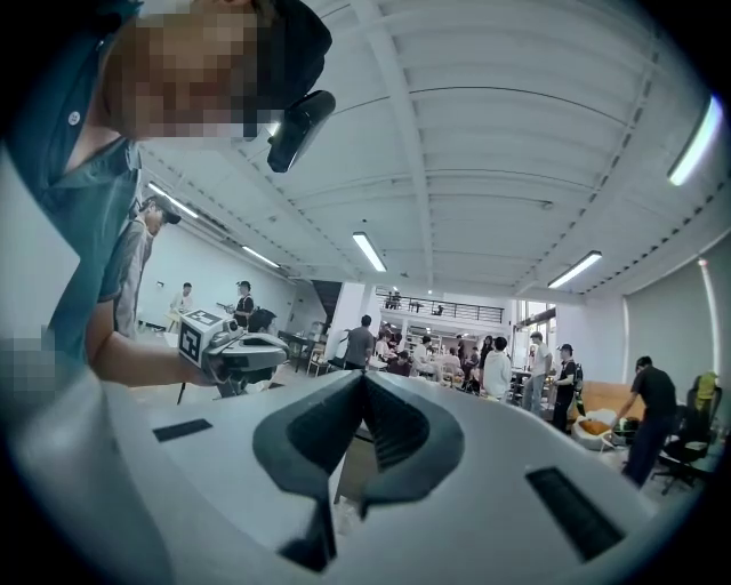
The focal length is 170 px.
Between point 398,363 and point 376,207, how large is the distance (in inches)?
119.80

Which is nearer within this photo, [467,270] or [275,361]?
[275,361]

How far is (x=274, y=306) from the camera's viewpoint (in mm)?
4333

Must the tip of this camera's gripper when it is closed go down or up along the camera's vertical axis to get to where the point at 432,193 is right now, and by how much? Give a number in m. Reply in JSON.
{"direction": "up", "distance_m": 1.056}

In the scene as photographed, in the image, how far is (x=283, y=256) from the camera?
3930mm

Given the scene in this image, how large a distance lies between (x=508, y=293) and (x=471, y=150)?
3242 mm

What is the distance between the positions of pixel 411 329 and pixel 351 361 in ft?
10.25

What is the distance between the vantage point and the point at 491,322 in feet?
15.97

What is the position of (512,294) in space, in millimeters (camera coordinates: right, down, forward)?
(2989, 77, 3108)

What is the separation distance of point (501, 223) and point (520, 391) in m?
4.02

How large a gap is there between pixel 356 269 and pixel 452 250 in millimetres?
2312

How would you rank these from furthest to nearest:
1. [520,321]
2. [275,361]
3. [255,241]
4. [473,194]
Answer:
[520,321]
[255,241]
[473,194]
[275,361]

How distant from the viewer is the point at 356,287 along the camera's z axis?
15.422ft

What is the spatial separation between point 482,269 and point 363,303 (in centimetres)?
267.3

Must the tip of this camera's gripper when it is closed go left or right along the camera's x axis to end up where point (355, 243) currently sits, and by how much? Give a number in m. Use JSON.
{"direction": "left", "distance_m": 0.313}

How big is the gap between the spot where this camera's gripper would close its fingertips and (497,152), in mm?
1730

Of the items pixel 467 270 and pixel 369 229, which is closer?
pixel 369 229

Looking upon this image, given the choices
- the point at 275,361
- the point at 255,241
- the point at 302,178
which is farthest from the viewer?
the point at 255,241

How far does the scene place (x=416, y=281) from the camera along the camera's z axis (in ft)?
12.61

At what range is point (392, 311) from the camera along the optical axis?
544.0 cm

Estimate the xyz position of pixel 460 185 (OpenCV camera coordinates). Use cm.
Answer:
(83.5, -100.9, 138.9)

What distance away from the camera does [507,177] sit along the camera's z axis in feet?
3.68

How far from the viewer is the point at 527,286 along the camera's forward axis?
8.464 ft

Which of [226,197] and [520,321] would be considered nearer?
[226,197]

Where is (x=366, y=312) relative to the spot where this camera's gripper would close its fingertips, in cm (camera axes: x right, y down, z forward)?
(-17.7, 47.2, 396.1)

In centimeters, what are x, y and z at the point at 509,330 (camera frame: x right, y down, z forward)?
(447.3, 132.1, 468.1)

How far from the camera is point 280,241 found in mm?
3383
